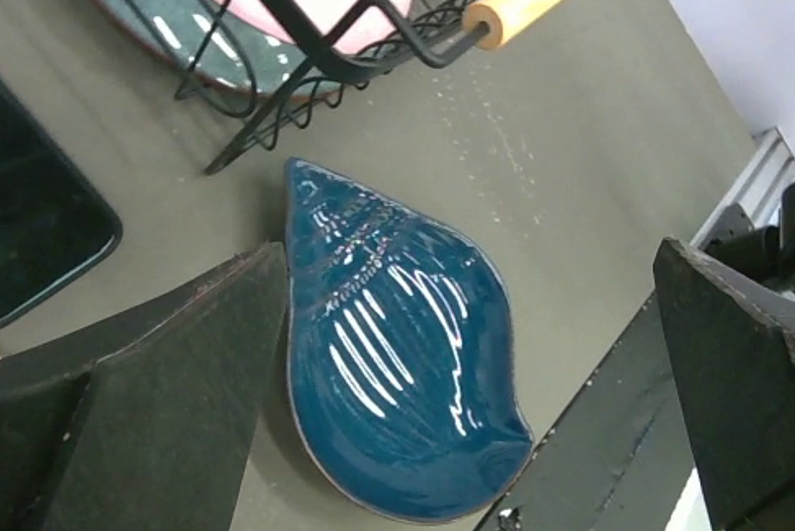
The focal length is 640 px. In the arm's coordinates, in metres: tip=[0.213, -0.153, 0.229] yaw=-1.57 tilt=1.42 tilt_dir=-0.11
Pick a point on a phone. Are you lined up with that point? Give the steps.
Phone: at (22, 224)
Where the gripper would land if lowered straight down: (204, 396)
Gap right in the image ≈ -0.095 m
Gap up in the image ≈ 0.058 m
Image right, in the arm's axes = (cos(yaw), sin(yaw)) = (cos(-1.57), sin(-1.57)) = (0.001, -1.000)
Image up, in the arm's axes = (-sin(yaw), cos(yaw)) = (1.000, 0.001)
Move = gap right · image right + gap up · image up = -0.095 · (0.001, -1.000) + 0.058 · (1.000, 0.001) = (0.058, 0.095) m
Goal = tip + move = (0.213, -0.153) + (0.058, 0.095) = (0.271, -0.058) m
Length of the move = √(0.058² + 0.095²) = 0.111 m
Lined up (within 0.02 m)? 0.111 ≥ 0.02, so no
